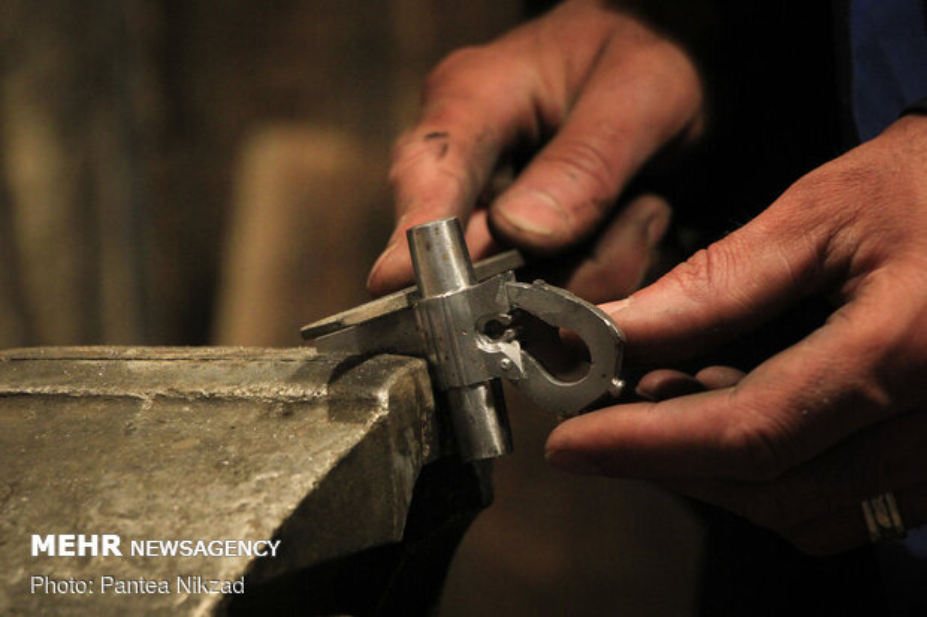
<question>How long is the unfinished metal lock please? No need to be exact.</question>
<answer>76 mm</answer>
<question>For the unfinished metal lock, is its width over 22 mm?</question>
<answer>yes</answer>
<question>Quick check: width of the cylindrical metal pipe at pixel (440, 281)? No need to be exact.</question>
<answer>12 mm</answer>
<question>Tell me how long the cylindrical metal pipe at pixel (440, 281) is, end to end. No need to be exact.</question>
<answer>58 mm</answer>
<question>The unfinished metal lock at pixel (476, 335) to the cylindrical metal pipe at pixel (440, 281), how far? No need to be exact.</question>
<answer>15 mm</answer>
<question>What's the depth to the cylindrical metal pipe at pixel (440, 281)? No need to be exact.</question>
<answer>277 mm</answer>
